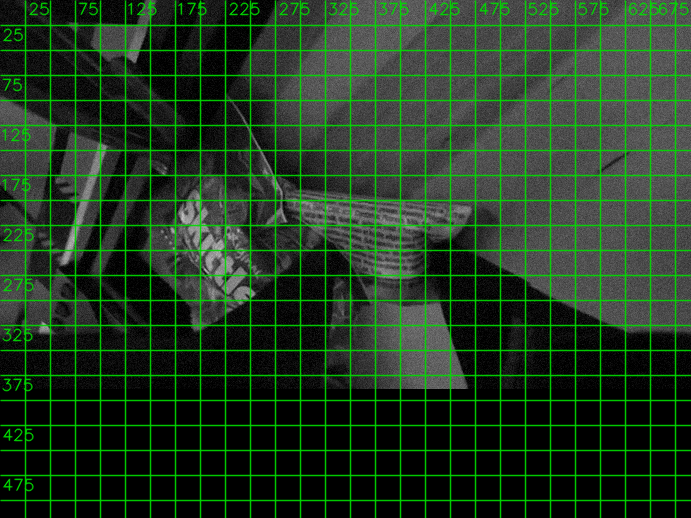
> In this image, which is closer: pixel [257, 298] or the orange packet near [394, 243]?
pixel [257, 298]
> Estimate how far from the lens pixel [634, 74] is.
7.0 cm
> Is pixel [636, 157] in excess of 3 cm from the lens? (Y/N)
Y
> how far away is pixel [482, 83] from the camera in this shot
8.1 cm
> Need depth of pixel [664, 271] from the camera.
8.2 cm
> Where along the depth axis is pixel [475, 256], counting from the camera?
9.0 cm
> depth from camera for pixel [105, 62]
9.4 cm
